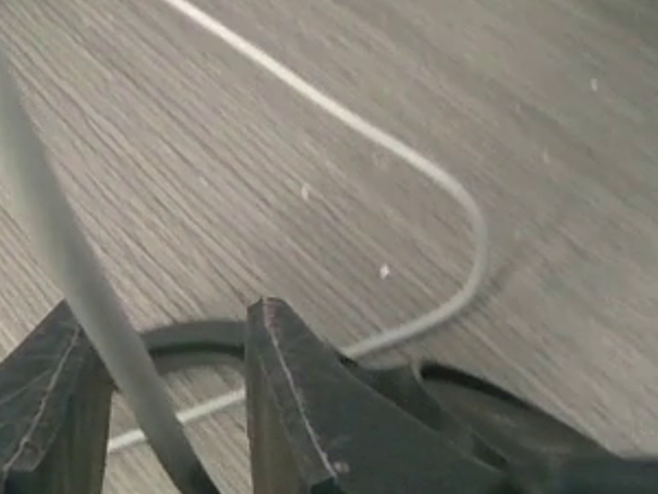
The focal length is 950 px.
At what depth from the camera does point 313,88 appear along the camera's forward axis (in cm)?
29.3

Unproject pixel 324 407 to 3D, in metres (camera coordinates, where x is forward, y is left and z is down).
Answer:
(0.097, 0.001, 0.016)

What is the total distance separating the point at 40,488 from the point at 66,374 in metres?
0.028

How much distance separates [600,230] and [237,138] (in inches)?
4.25

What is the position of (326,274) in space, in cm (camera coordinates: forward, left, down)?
(27.1, 0.2, 0.8)

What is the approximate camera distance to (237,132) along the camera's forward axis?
0.963 feet

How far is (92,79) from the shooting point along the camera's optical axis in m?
0.313

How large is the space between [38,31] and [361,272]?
15.1cm

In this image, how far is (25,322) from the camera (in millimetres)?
285

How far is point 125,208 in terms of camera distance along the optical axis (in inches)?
11.49

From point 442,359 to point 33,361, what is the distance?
161mm

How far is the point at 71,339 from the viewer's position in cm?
11.6

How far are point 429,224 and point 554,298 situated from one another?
0.038 meters

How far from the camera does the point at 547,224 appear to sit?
0.863 feet

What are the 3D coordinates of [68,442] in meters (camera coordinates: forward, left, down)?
(0.093, 0.026, 0.020)

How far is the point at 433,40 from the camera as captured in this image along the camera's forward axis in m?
0.290

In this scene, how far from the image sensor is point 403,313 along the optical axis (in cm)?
26.2

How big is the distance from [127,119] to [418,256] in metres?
0.107
